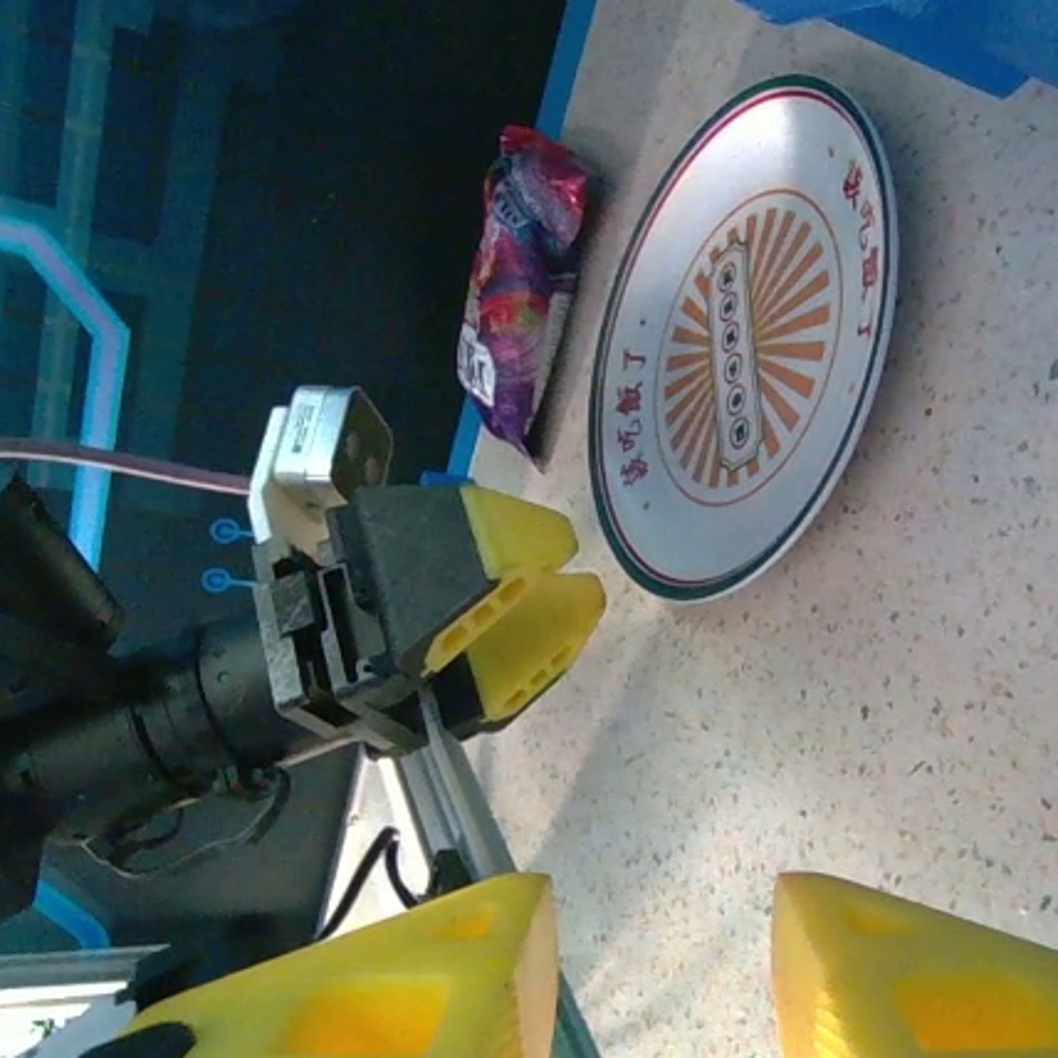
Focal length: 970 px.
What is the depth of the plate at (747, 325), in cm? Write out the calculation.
Actual size ~ 17.3 cm
Edge pixels: (684, 599), (805, 76)
Size in the image = sqrt((805 - 684)**2 + (599 - 76)**2) = 537 px
Distance from the camera = focal length * actual size / size in the image = 970 * 17.3 / 537 = 31.2 cm
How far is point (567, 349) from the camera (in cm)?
48.8
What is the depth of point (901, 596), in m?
0.268
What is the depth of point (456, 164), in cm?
59.5
